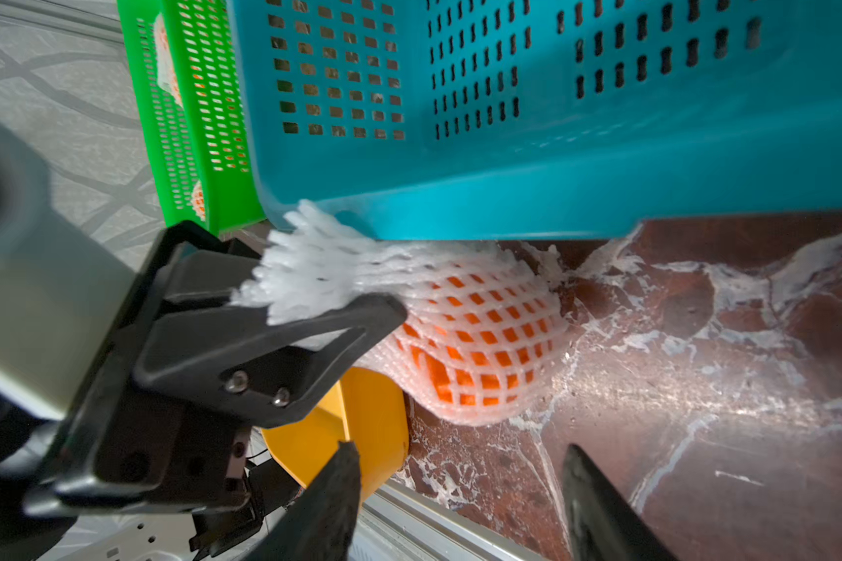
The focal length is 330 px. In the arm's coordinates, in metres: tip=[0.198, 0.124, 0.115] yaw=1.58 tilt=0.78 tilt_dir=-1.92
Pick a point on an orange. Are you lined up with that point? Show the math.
Orange: pixel (480, 348)
Where the gripper would land, going straight down: (602, 336)
Gap right in the image ≈ -0.019 m
Gap up in the image ≈ 0.014 m (as if seen from straight overhead; perspective puts the point's pixel below the landing spot)
Image right, in the arm's axes = (cos(yaw), sin(yaw)) = (cos(1.58), sin(1.58)) = (-0.009, 1.000)
Image up, in the arm's axes = (-sin(yaw), cos(yaw)) = (-1.000, -0.009)
Move = gap right × image right + gap up × image up = -0.019 × (-0.009, 1.000) + 0.014 × (-1.000, -0.009) = (-0.014, -0.019) m
New position = tip + move = (0.198, 0.124) + (-0.014, -0.019) = (0.184, 0.105) m
Length of the move = √((-0.014)² + (-0.019)²) = 0.024 m
Lined up (within 0.02 m)? 0.024 ≥ 0.02, so no
